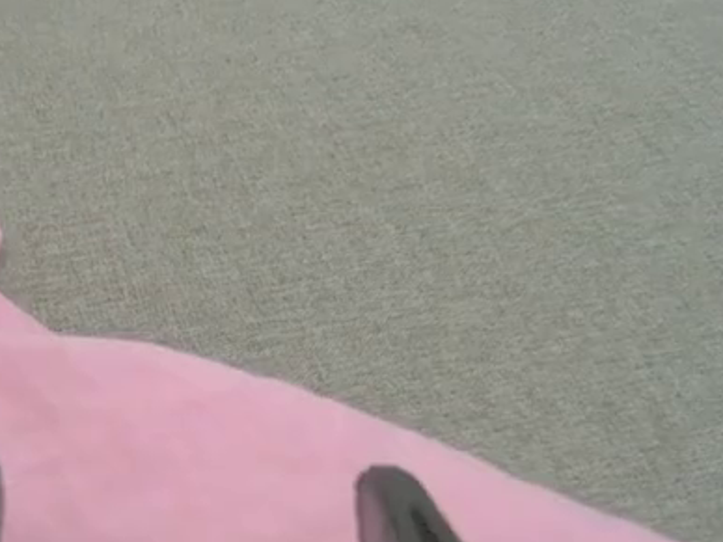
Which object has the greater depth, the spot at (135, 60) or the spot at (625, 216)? spot at (135, 60)
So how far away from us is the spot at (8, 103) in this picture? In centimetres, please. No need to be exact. 29
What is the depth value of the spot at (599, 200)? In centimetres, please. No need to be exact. 27
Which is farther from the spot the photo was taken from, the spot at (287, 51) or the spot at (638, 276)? spot at (287, 51)
